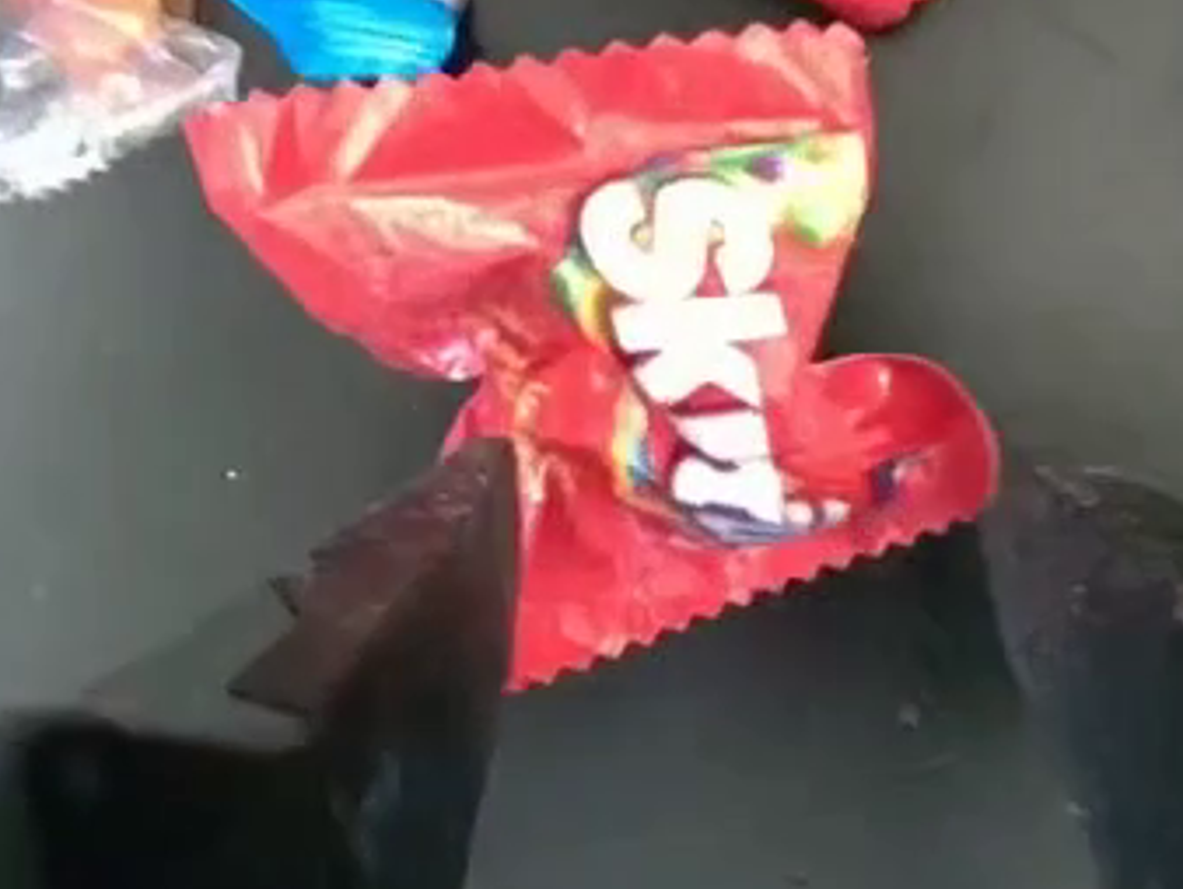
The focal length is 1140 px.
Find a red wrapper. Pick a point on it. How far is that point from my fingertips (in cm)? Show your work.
Where the fingertips would meet: at (744, 498), depth ≈ 10.9 cm
Red wrapper: at (565, 225), depth ≈ 9.2 cm
Forward = object depth - fingertip depth = 9.2 - 10.9 = -1.7 cm
Right of the fingertips ≈ -1.6 cm
Down from the fingertips ≈ -2.5 cm
Distance = √(forward² + right² + down²) = √((-1.7)² + (-1.6)² + (-2.5)²) = 3.4 cm
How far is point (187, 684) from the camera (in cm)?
6.1
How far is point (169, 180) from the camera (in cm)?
14.0
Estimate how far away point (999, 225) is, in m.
0.126
